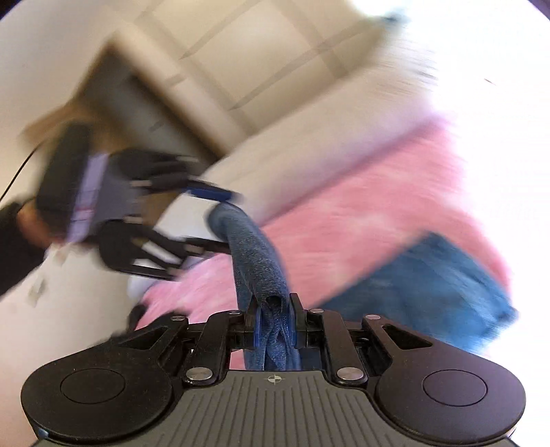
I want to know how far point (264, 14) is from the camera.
About 131.0 centimeters.
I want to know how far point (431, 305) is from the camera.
About 27.8 centimeters.
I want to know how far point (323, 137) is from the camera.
About 60.9 centimeters.
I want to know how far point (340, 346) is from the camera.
About 7.0 centimeters.
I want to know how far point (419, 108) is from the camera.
About 48.3 centimeters.
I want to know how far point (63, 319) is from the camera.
About 106.4 centimeters.
